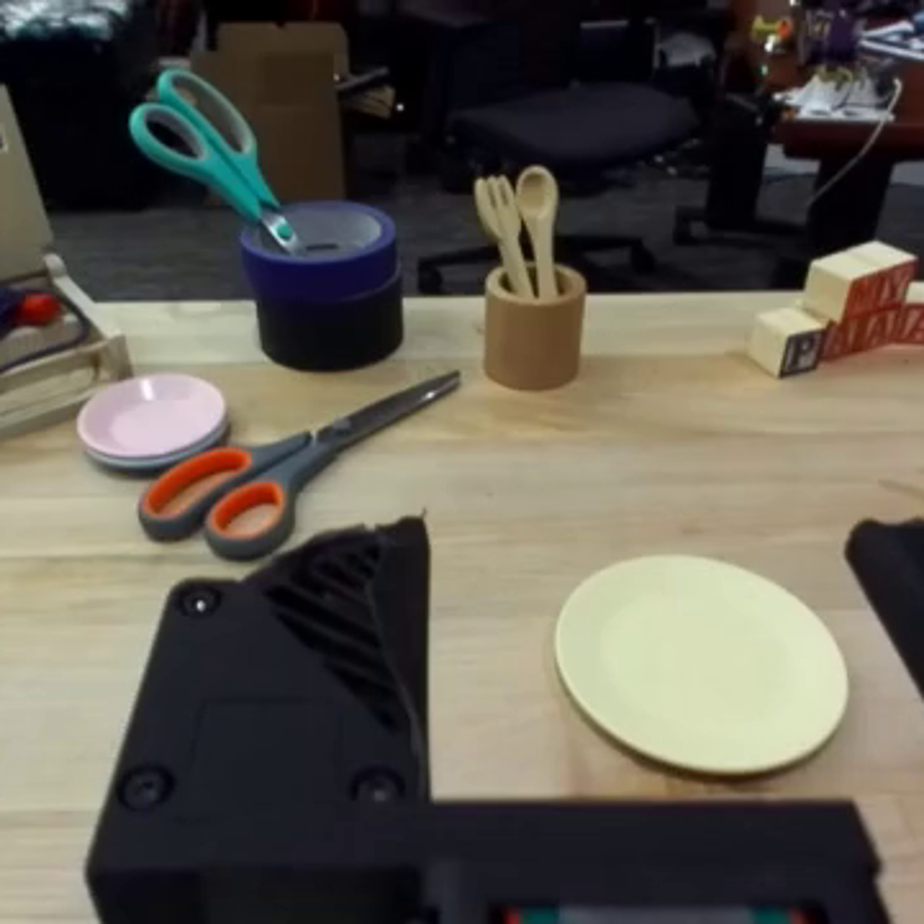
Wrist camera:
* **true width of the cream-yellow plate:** 114 mm
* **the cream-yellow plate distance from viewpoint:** 380 mm
